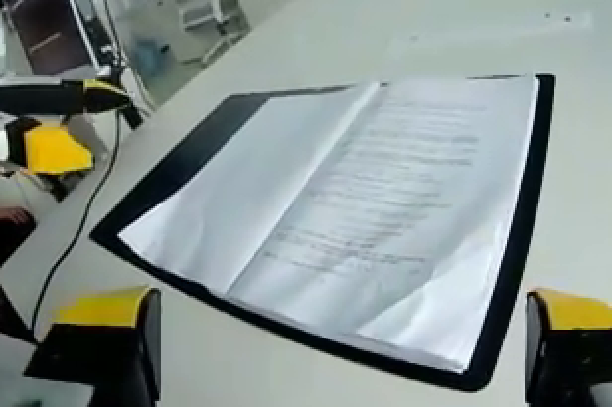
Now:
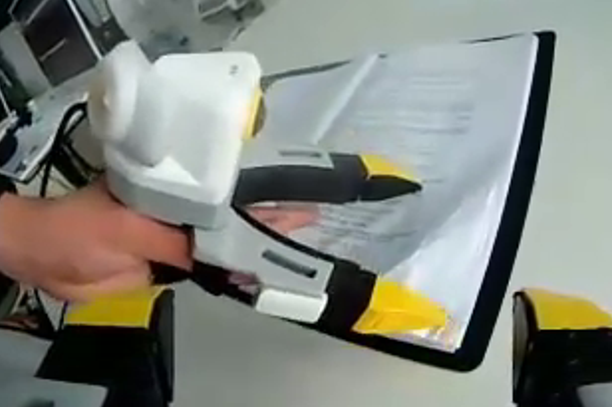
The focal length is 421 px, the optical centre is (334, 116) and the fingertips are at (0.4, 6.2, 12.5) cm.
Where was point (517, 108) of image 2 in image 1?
[520, 144]
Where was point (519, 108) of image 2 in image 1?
[522, 145]
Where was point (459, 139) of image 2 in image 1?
[464, 170]
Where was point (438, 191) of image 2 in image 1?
[444, 219]
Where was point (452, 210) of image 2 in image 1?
[459, 238]
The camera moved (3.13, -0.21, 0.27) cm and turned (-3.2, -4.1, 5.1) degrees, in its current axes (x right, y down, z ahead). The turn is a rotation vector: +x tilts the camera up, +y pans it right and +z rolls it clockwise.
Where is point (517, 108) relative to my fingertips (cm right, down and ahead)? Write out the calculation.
Same point in image 1: (520, 144)
Lens distortion: noticeable, but triangulation still works here
With the camera's turn undone = (520, 144) rotated by (3.2, 4.1, -5.1) degrees = (558, 102)
Shift in x = 558 - 517 = 41 px
Pixels from centre = 558 - 334 = 224 px
Depth = (focal length * move right - pixels from centre * move ahead) / shift = (421 * 3.13 - 224 * 0.27) / 41 = (1317.73 - 60.48) / 41 = 1257.25 / 41 = 30.7 cm
Right of the camera: about 14.3 cm
Down from the camera: about -0.6 cm
From the fingertips = (right, down, depth) - fingertips = (14.3, -0.6, 30.7) - (0.4, 6.2, 12.5) = (13.9, -6.8, 18.2) cm
If I closed now, would that point be between the fingertips? no
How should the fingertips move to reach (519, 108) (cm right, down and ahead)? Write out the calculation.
Same point in image 1: (522, 145)
Lens distortion: noticeable, but triangulation still works here
With the camera's turn undone = (522, 145) rotated by (3.2, 4.1, -5.1) degrees = (560, 103)
Shift in x = 560 - 519 = 41 px
Pixels from centre = 560 - 334 = 226 px
Depth = (focal length * move right - pixels from centre * move ahead) / shift = (421 * 3.13 - 226 * 0.27) / 41 = (1317.73 - 61.02) / 41 = 1256.71 / 41 = 30.7 cm
Right of the camera: about 14.5 cm
Down from the camera: about -0.6 cm
From the fingertips = (right, down, depth) - fingertips = (14.5, -0.6, 30.7) - (0.4, 6.2, 12.5) = (14.1, -6.8, 18.2) cm
If I closed now, would that point be between the fingertips? no
